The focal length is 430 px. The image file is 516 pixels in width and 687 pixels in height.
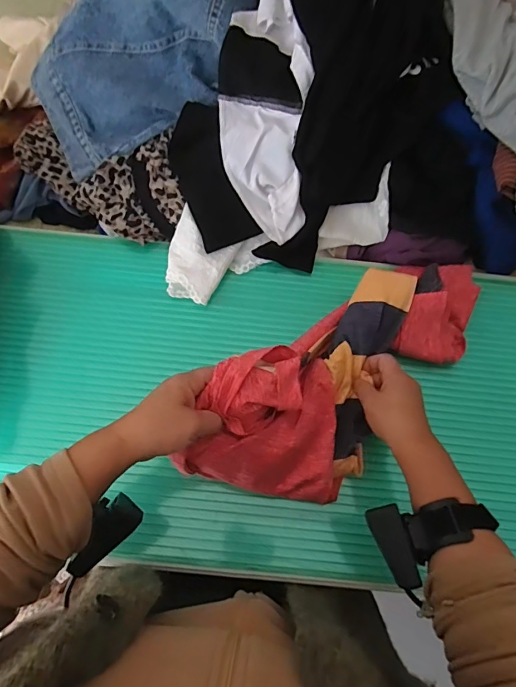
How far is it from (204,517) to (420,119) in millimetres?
592

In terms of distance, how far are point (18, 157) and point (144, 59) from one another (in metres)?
0.264

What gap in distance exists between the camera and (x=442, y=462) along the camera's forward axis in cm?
40.4

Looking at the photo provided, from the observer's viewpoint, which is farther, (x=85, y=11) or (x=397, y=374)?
(x=85, y=11)

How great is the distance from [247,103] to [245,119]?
0.020 metres

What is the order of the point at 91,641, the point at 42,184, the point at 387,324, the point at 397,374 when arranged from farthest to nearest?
the point at 42,184 → the point at 387,324 → the point at 397,374 → the point at 91,641

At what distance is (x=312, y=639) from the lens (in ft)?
0.828

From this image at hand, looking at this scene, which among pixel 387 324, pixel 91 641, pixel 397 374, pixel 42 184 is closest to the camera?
pixel 91 641

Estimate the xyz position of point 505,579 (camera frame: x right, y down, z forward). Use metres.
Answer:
(0.189, 0.181, 0.329)

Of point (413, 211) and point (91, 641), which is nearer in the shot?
point (91, 641)

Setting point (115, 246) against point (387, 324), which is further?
point (115, 246)

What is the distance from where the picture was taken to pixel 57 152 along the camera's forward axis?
2.266ft

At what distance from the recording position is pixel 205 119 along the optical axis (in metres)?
0.564

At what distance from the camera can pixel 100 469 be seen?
0.359 metres

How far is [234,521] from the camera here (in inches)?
19.44

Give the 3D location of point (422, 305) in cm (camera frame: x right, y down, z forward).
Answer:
(20.8, -4.8, 54.5)

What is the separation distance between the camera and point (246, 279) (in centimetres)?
61.6

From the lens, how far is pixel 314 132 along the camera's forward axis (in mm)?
555

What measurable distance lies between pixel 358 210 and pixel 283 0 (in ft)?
0.915

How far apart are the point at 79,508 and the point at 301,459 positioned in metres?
0.230

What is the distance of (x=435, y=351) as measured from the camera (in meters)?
0.553

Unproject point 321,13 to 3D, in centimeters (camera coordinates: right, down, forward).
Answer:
(7.5, -39.3, 51.2)

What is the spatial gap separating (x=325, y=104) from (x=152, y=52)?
25.6 cm
